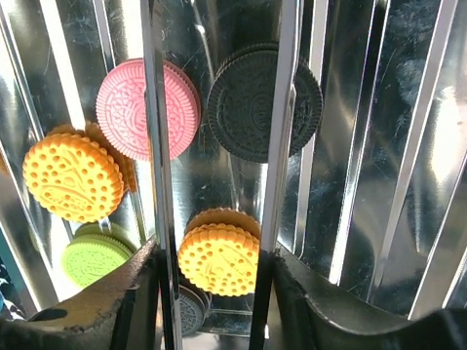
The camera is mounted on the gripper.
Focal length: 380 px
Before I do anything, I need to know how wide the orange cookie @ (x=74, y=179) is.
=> About 1.8 inches across.
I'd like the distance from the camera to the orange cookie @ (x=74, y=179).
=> Close to 7.2 inches.
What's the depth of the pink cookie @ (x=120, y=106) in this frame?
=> Maybe 6.4 inches.
